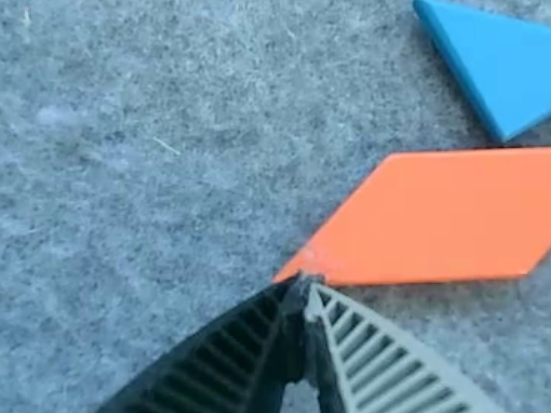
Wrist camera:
- I'd like to know which is nearer the camera: the point at (446, 412) or the point at (459, 132).
- The point at (446, 412) is nearer.
- What depth does the camera see the point at (117, 142) at in cm?
- 14.1 cm, roughly.
- What distance separates the point at (194, 12) from the camera in cm?
- Somewhere near 14.1 cm.
